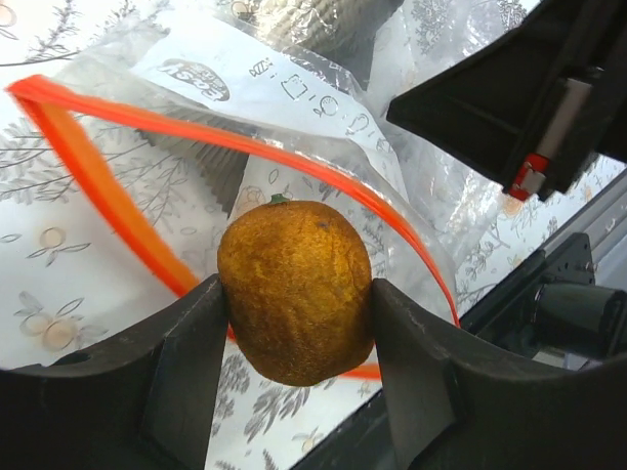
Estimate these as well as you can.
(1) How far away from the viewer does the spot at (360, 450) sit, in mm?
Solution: 267
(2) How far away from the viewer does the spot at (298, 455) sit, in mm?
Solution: 240
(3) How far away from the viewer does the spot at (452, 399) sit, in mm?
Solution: 69
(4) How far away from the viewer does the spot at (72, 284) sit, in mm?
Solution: 168
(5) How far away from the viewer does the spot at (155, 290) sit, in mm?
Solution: 188
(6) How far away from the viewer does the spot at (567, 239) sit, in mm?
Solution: 400
